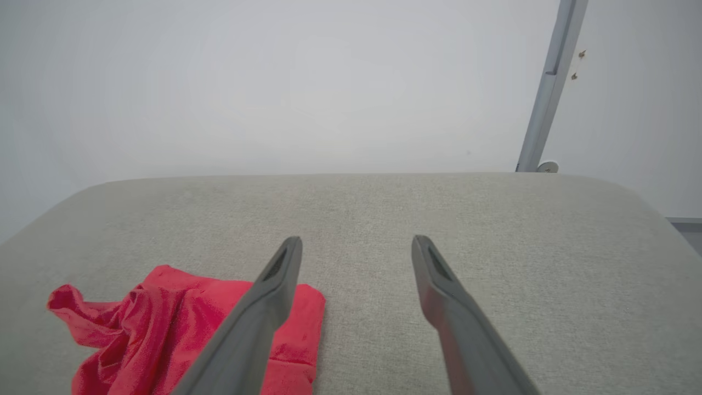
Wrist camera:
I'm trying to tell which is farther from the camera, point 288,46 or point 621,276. Point 288,46.
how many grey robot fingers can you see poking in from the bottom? there are two grey fingers.
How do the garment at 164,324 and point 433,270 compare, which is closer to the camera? Point 433,270.
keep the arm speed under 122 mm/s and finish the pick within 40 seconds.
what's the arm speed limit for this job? under 122 mm/s
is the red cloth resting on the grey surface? yes, it's lying on it
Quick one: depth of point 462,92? 51.2 centimeters.
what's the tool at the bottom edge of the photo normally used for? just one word gripping
